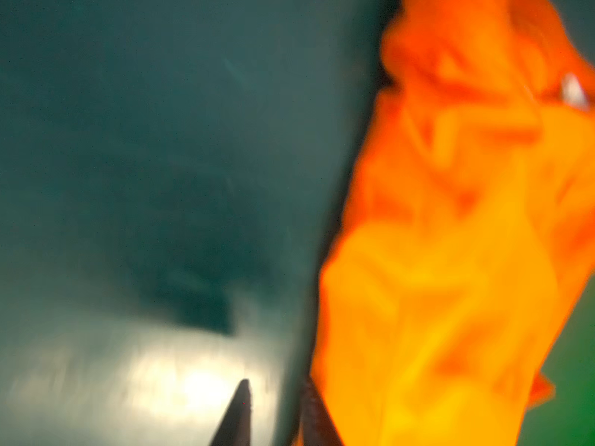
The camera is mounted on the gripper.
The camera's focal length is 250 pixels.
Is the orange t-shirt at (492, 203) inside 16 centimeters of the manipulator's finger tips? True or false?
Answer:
True
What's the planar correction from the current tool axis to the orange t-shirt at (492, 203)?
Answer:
Right 10.2 centimeters, up 4.5 centimeters
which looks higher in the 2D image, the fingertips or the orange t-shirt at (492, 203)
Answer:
The orange t-shirt at (492, 203)
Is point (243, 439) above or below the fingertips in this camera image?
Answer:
Below
